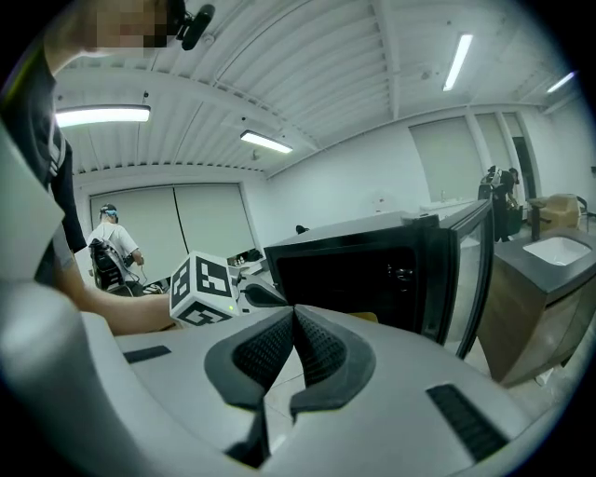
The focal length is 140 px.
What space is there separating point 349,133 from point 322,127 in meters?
0.75

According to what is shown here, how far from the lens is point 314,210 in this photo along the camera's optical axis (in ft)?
13.02

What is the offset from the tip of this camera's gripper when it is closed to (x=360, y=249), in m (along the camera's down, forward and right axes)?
(-0.028, 0.146, 0.127)

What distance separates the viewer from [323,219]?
3.87m

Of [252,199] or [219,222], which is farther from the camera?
[252,199]

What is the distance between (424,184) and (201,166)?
525.9cm

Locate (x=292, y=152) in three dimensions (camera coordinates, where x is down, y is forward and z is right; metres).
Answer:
(-2.364, 3.628, -0.124)

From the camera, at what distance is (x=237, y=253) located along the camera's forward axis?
3.66 m

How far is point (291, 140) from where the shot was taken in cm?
303.2

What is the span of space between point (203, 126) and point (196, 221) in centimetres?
205.9

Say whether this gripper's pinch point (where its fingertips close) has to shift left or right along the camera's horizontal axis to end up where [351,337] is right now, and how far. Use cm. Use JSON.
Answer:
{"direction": "right", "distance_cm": 3.3}

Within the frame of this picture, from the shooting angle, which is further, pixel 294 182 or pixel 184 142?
pixel 294 182

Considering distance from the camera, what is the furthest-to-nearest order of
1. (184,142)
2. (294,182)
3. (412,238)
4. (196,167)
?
(294,182), (196,167), (184,142), (412,238)

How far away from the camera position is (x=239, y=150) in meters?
2.92

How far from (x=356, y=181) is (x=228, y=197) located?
3.40 metres

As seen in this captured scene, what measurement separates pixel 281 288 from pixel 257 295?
0.489 feet

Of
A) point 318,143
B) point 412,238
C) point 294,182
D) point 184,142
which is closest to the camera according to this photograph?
point 412,238

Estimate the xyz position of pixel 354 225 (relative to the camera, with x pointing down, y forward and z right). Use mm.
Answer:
(-27, 356, 151)

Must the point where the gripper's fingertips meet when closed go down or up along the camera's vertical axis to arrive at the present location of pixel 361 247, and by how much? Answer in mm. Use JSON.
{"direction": "up", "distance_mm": 32}

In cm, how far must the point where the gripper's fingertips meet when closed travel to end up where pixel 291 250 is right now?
24.4

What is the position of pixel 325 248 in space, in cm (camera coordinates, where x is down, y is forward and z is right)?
(2.6, 29.6, 6.0)

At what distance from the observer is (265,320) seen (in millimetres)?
80

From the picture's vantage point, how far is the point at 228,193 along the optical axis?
3619 millimetres

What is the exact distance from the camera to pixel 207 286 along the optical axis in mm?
141

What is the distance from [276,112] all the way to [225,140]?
1.17 meters

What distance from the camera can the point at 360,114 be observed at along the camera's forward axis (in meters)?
2.34

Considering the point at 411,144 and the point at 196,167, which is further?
the point at 196,167
